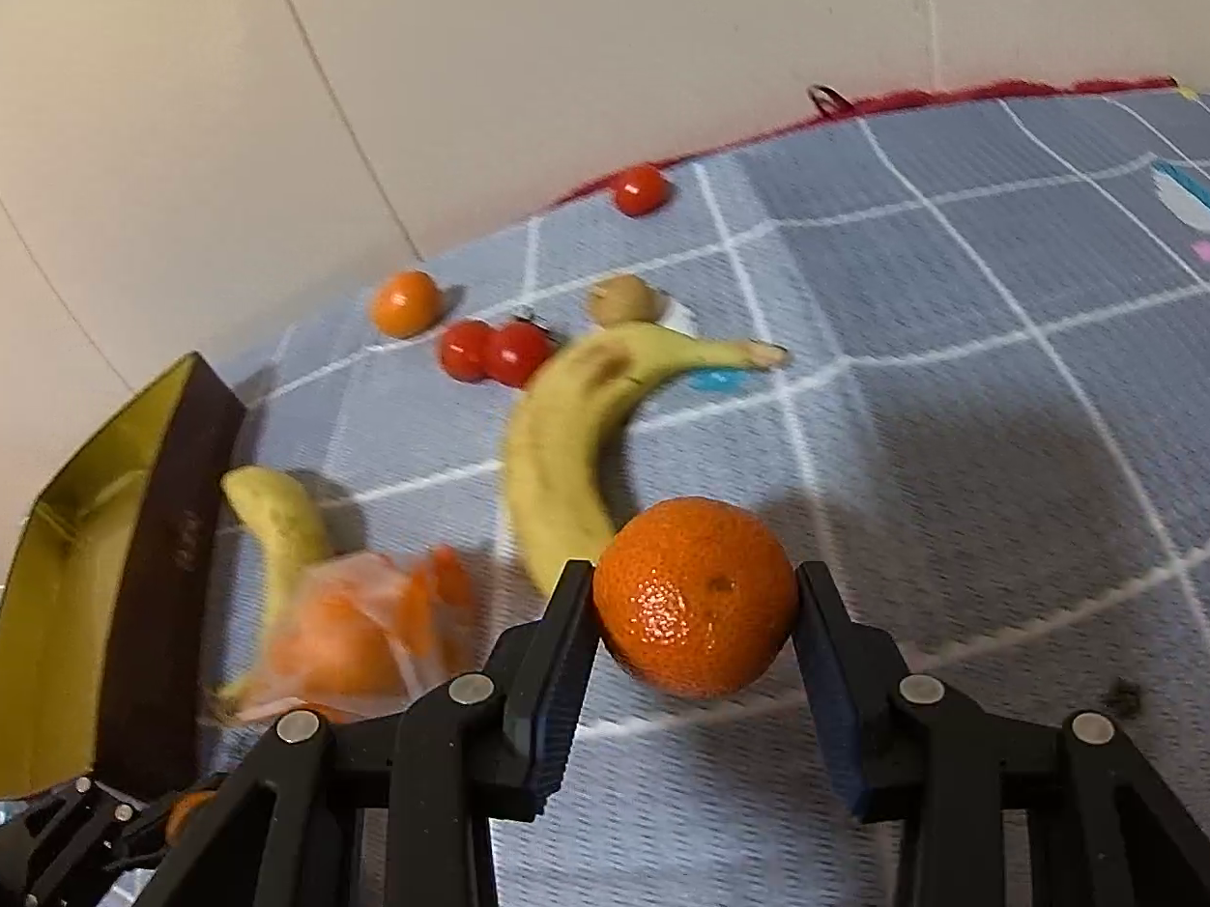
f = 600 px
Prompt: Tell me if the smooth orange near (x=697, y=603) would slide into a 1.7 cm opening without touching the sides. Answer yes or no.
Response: No

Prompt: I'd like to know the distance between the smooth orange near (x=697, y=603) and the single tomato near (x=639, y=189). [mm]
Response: Around 267 mm

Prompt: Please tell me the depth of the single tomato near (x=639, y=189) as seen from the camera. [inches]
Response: Around 12 in

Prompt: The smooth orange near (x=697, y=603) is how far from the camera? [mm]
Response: Around 100 mm

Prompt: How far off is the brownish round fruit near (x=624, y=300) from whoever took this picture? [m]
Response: Around 0.24 m

